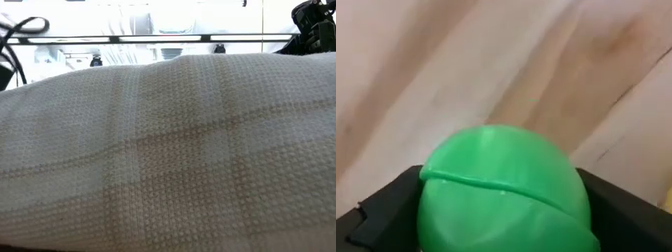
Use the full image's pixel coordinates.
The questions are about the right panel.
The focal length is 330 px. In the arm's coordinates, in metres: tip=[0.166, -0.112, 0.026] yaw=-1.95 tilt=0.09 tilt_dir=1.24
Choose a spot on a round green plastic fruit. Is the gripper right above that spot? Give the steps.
Round green plastic fruit: pixel (502, 212)
Where the gripper would land: (497, 181)
Gap right in the picture ≈ 0.001 m
Gap up in the picture ≈ 0.012 m (measured in the arm's xy plane; from this camera angle, the point appears below the landing spot)
Picture right, in the arm's axes = (cos(yaw), sin(yaw)) = (cos(-1.95), sin(-1.95)) = (-0.370, -0.929)
Picture up, in the arm's axes = (-sin(yaw), cos(yaw)) = (0.929, -0.370)
Move = gap right · picture right + gap up · picture up = 0.001 · (-0.370, -0.929) + 0.012 · (0.929, -0.370) = (0.011, -0.005) m
New position = tip + move = (0.166, -0.112) + (0.011, -0.005) = (0.177, -0.117) m
Distance to move = √(0.011² + (-0.005)²) = 0.012 m
Lined up (within 0.02 m)? 0.012 < 0.02, so yes
